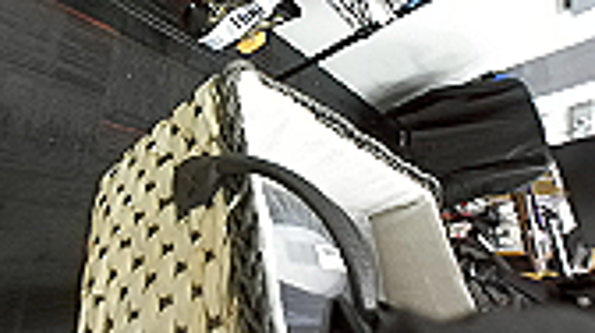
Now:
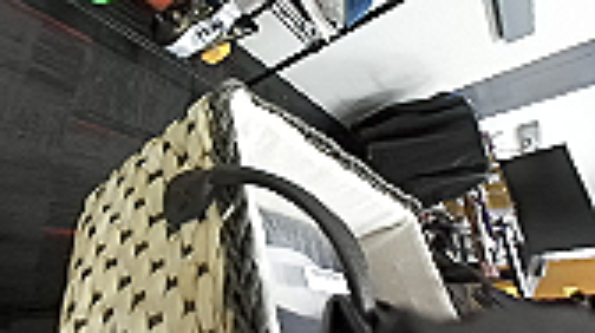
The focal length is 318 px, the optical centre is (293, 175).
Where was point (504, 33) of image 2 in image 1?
[572, 4]
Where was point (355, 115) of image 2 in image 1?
[391, 100]
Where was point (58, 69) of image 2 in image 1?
[85, 67]
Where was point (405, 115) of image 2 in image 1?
[450, 100]
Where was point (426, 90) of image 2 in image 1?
[470, 71]
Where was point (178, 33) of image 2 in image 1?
[214, 22]
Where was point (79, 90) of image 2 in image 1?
[108, 89]
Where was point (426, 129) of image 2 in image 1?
[475, 116]
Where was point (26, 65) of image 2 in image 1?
[52, 65]
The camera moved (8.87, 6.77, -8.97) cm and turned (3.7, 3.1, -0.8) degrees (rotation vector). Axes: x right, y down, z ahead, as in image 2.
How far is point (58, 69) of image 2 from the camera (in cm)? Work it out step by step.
Same point in image 1: (85, 67)
Lens distortion: small
With the camera's turn undone = (85, 67) rotated by (-3.7, -3.1, 0.8) degrees = (66, 83)
Shift in y = 83 - 69 = 14 px
Pixels from centre = 83 - 175 = -92 px
Depth = (focal length * move down - pixels from centre * move ahead) / shift = (318 * 6.77 - (-92) * (-8.97)) / 14 = (2152.86 - 825.24) / 14 = 1327.62 / 14 = 94.8 cm
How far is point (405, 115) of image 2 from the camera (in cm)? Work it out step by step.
Same point in image 1: (450, 100)
Lens distortion: small
With the camera's turn undone = (450, 100) rotated by (-3.7, -3.1, 0.8) degrees = (428, 125)
Shift in x = 428 - 405 = 23 px
Pixels from centre = 428 - 293 = 135 px
Depth = (focal length * move right - pixels from centre * move ahead) / shift = (318 * 8.87 - 135 * (-8.97)) / 23 = (2820.66 - (-1210.95)) / 23 = 4031.61 / 23 = 175.3 cm
